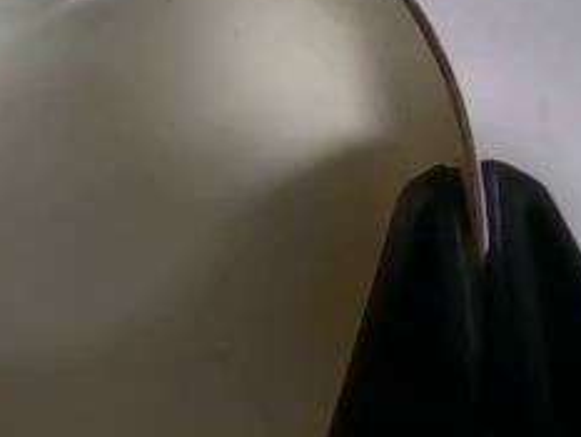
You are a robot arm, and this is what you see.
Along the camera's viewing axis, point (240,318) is 17.0 cm out.
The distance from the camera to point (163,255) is 17.9 cm.
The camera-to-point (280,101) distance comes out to 16.8 cm.
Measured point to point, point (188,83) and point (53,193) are 3.8 cm apart.
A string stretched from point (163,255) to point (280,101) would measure 4.1 cm.
